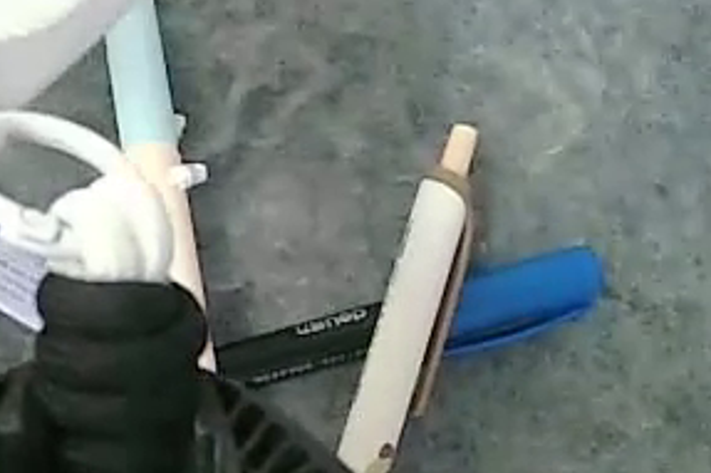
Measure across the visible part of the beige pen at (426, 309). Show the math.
Real size ≈ 1.4 cm
Endpoints: (386, 297), (450, 316)
Size in the image = √((450 - 386)² + (316 - 297)²) = 67 px
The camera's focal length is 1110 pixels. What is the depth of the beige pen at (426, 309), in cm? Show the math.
Depth = focal length · real size / size in the image = 1110 · 1.4 / 67 = 23.2 cm
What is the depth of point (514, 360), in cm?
24.2
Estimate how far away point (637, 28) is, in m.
0.261
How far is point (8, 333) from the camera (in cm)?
24.0
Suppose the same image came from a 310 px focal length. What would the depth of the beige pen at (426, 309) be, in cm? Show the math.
Depth = focal length · real size / size in the image = 310 · 1.4 / 67 = 6.5 cm
